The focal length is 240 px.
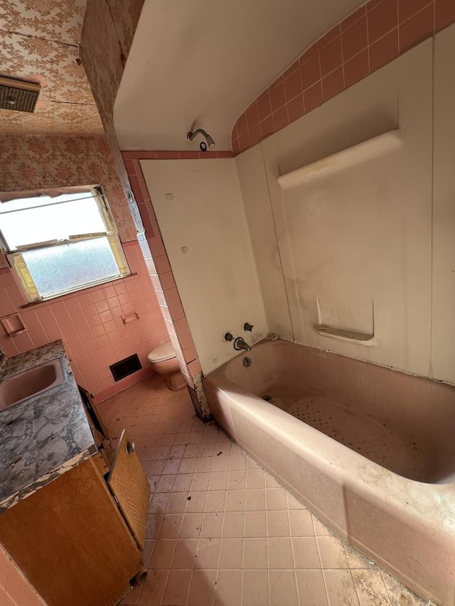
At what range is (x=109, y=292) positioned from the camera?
8.13 feet

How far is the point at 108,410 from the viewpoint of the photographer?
2.38 meters

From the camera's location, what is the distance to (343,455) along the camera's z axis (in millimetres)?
1021

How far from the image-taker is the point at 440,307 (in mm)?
1174

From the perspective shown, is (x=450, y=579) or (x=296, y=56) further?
(x=296, y=56)

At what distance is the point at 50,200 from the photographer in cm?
216

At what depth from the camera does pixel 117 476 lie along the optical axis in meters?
1.01

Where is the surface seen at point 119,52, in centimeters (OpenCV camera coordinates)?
(-43, -100, 95)

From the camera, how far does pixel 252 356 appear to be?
2.03m

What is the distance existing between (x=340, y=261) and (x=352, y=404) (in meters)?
1.01

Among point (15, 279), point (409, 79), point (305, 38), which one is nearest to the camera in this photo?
point (409, 79)

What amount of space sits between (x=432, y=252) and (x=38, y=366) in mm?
2453

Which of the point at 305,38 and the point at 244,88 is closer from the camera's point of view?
the point at 305,38

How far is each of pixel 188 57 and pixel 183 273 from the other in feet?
3.57

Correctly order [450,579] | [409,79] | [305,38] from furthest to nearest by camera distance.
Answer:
[305,38] > [409,79] > [450,579]

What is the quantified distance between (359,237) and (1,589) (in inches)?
74.6

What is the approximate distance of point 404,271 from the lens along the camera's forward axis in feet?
4.05

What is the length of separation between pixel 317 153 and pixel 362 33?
46 centimetres

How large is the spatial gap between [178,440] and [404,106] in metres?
2.35

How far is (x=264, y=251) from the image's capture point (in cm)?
192

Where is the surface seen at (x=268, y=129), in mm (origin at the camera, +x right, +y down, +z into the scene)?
(260, -1103, 1523)

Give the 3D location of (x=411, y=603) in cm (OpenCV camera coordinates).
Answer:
(68, 111, 89)

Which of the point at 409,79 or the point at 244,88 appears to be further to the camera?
the point at 244,88
